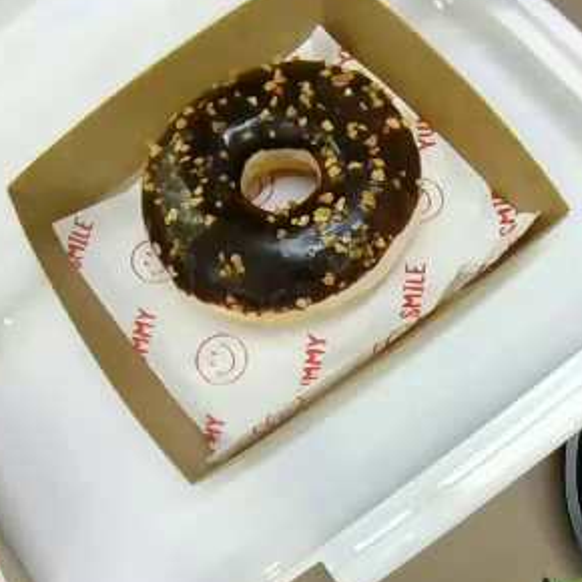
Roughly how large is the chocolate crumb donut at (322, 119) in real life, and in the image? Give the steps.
Physical span ≈ 8.7 cm
Edge pixels: (166, 263), (403, 120)
Apparent span = √((403 - 166)² + (263 - 120)²) = 277 px
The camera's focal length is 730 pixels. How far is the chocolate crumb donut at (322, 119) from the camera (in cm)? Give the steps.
Depth = focal length × physical span / apparent span = 730 × 8.7 / 277 = 22.9 cm
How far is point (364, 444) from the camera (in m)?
0.23
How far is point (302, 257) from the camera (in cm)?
21.1
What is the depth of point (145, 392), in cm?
23.6
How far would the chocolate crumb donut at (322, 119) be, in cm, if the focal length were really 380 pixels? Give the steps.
Depth = focal length × physical span / apparent span = 380 × 8.7 / 277 = 11.9 cm
